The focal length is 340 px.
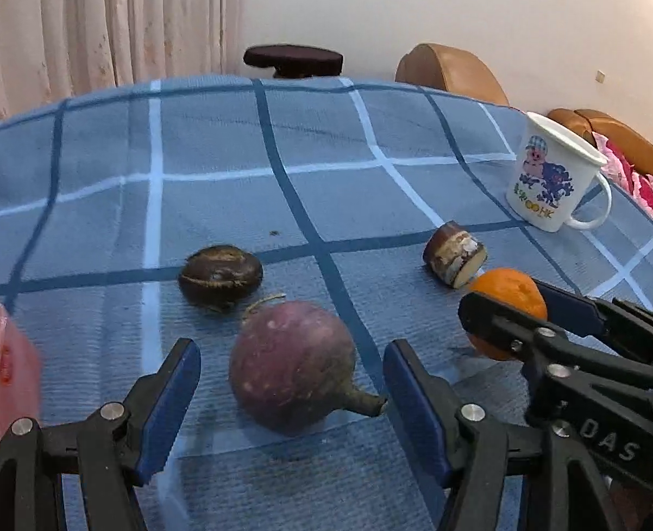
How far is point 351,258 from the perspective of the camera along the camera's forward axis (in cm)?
21.3

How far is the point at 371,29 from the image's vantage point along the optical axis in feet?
6.388

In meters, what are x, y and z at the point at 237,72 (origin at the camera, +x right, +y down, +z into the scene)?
(-0.627, -1.428, 2.104)

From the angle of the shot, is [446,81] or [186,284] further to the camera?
[446,81]

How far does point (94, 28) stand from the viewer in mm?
763

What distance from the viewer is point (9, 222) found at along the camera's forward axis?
0.185 meters

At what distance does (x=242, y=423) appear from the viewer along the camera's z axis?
5.08 inches

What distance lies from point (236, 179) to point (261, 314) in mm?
171

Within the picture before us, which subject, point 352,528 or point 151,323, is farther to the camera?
point 151,323

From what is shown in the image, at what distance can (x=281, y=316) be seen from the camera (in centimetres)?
11.8

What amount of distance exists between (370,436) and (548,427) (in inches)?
3.26

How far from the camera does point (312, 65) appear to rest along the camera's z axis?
171.1cm

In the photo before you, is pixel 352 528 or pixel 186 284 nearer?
pixel 352 528

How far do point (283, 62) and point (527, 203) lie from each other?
183.3 centimetres

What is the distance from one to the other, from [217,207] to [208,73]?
2.052 m

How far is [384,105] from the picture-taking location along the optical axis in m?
0.337

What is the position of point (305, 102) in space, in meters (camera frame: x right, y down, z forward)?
(-0.018, -0.165, 0.310)

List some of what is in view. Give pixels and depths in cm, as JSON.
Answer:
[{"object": "pink tin box", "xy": [10, 362], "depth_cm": 9.2}, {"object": "round purple fruit", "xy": [293, 367], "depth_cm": 10.7}, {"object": "dark brown fruit", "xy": [220, 275], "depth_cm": 15.5}, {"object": "orange", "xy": [507, 288], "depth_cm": 14.0}]
